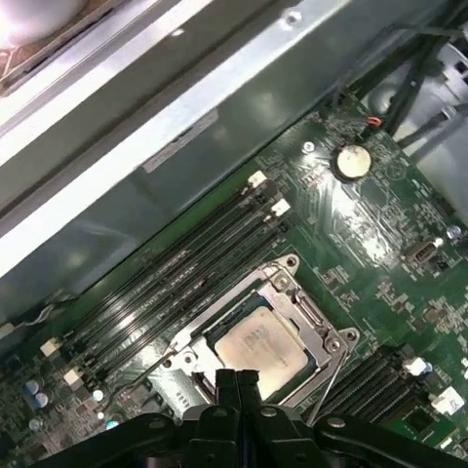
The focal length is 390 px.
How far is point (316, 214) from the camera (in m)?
0.231
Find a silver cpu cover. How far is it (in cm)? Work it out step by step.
Pixel: (265, 327)
Edge pixels: (220, 298), (303, 400)
Apparent size = √((303 - 220)² + (400 - 298)²) = 132 px
True size ≈ 7.6 cm
Distance = focal length · true size / apparent size = 390 · 7.6 / 132 = 22.5 cm
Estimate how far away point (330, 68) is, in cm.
18.5
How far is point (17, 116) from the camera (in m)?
0.260
